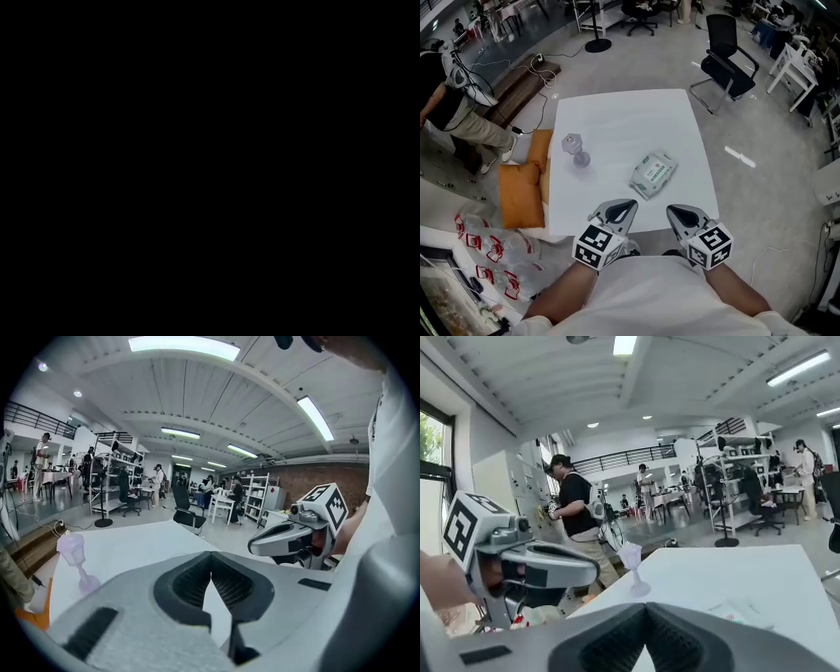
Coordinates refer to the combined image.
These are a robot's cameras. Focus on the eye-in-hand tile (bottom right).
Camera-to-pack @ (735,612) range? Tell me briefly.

It's 0.8ft away.

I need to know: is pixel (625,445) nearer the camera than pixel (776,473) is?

No

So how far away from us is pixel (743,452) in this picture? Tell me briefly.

Maybe 9.0ft.

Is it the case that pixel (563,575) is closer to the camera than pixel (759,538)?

Yes

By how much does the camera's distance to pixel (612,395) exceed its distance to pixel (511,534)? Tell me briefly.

My estimate is 7.6ft.

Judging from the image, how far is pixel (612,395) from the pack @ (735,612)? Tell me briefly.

approx 10.3ft

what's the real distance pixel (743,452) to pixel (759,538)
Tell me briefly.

Approximately 6.0ft.

